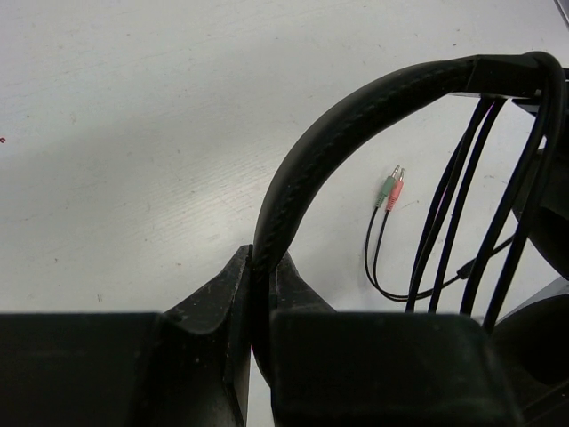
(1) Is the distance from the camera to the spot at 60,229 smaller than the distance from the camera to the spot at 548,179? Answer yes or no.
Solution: No.
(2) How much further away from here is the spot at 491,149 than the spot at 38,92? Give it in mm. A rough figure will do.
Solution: About 114mm.
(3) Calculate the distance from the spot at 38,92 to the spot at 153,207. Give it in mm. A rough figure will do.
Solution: About 134mm.
